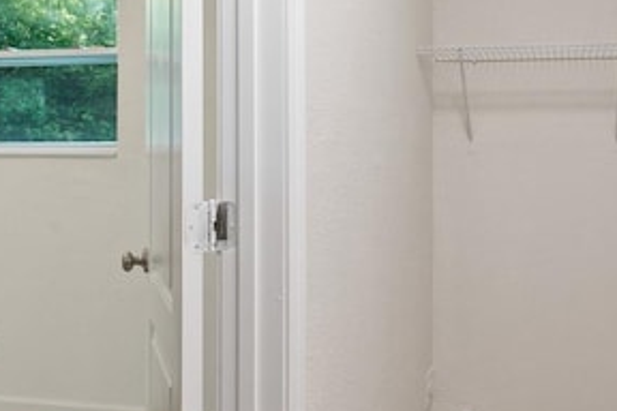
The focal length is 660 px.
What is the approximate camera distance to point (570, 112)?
2.30m

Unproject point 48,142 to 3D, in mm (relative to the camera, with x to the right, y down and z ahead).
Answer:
(-1165, -311, 3385)

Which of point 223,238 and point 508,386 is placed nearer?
point 223,238

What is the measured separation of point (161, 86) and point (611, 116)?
5.29 feet

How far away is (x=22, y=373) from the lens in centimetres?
340

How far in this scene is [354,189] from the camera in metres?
1.59

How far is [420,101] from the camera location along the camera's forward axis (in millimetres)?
2286

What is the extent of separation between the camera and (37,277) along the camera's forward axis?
3.32 m

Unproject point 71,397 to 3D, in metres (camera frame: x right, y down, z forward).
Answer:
(-1.00, 0.83, 3.33)

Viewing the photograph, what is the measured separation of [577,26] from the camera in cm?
226

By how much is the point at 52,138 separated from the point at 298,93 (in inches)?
95.4

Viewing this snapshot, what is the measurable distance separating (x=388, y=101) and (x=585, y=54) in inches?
34.8

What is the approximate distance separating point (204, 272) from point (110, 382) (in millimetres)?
2151

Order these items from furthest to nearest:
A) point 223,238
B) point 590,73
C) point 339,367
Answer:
1. point 590,73
2. point 339,367
3. point 223,238

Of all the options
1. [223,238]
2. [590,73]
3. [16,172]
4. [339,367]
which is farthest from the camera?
[16,172]

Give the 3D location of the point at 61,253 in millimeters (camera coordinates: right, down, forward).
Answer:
(-1054, 196, 3274)

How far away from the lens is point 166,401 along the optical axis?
1.56m

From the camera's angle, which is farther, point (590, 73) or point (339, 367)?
point (590, 73)

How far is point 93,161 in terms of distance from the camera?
319cm

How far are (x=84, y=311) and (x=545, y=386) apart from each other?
6.68 ft

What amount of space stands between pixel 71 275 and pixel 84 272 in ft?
0.20

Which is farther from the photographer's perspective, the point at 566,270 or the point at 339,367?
the point at 566,270

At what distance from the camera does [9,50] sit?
3.41 meters
